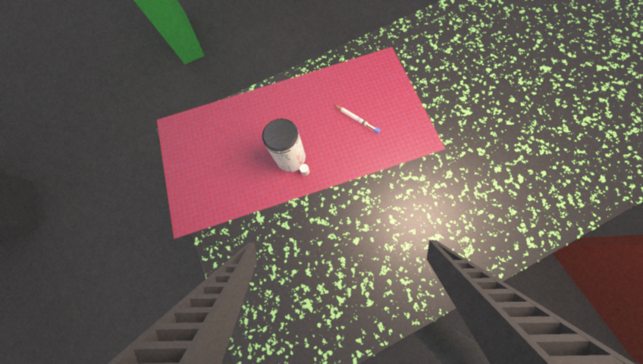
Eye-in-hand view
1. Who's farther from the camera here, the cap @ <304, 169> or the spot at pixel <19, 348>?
spot at pixel <19, 348>
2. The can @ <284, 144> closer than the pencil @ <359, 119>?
yes
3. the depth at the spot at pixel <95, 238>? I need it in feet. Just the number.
4.6
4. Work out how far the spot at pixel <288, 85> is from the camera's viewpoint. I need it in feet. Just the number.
2.0
